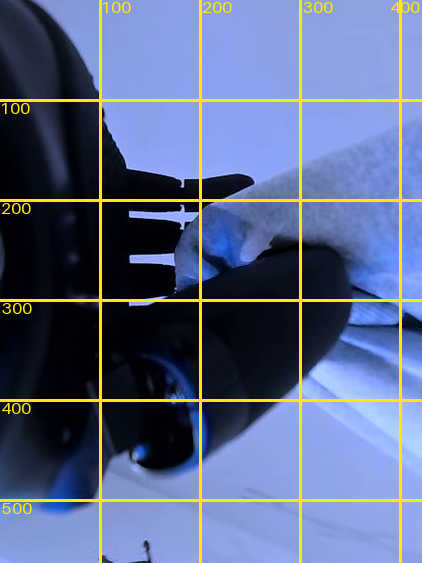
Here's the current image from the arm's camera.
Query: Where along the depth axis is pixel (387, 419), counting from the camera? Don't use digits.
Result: sixty-seven millimetres
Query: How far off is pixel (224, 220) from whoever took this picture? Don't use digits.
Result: eighty-one millimetres
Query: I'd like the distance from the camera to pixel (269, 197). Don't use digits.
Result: seventy-four millimetres
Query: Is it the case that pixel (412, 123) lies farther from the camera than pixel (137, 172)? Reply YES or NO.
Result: NO
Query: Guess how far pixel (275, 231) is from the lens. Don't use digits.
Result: seventy-four millimetres
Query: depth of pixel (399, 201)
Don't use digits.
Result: sixty millimetres
